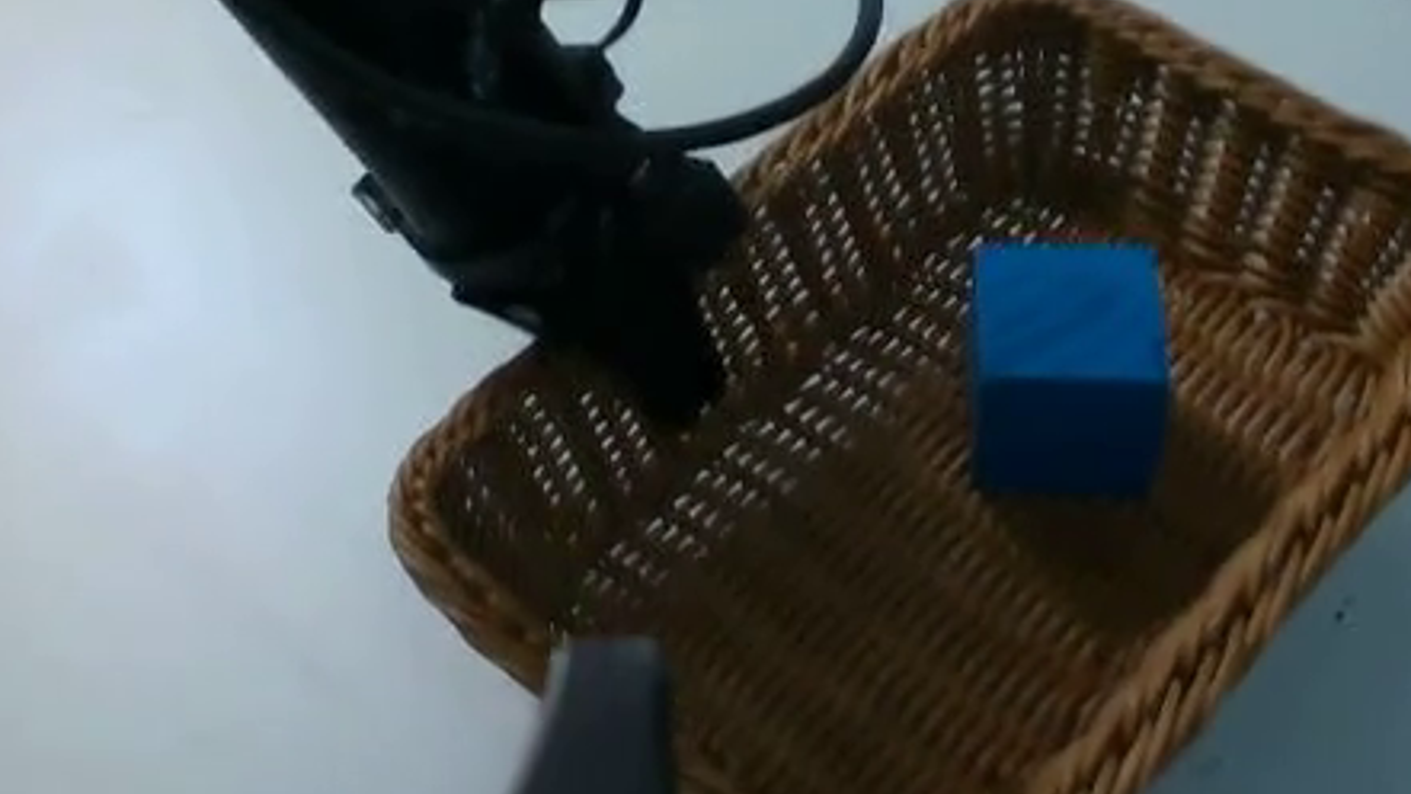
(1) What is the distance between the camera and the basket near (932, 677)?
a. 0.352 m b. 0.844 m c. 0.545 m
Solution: c
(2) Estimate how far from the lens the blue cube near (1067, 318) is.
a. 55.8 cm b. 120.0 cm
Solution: a
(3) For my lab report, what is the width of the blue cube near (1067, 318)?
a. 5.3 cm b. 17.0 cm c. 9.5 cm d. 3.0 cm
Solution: a
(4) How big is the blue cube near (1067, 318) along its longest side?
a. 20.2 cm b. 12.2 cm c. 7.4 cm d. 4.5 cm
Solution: c
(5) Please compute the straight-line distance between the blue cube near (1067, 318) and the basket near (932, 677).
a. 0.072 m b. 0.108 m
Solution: b
